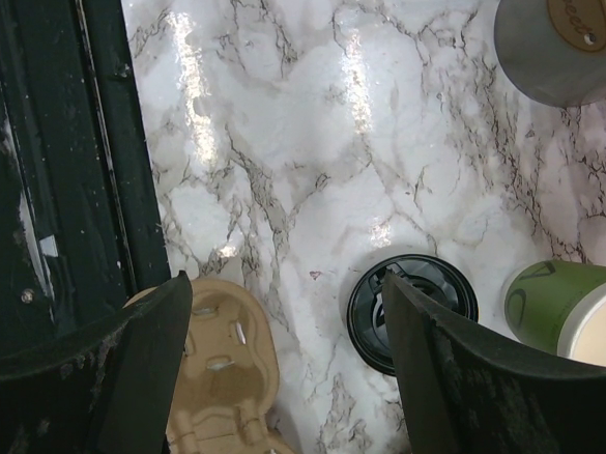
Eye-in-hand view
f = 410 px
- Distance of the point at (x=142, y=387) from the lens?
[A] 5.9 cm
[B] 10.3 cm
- B
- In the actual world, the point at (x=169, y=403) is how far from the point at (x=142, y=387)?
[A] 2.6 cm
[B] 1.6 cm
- A
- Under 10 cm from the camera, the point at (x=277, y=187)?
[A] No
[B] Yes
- A
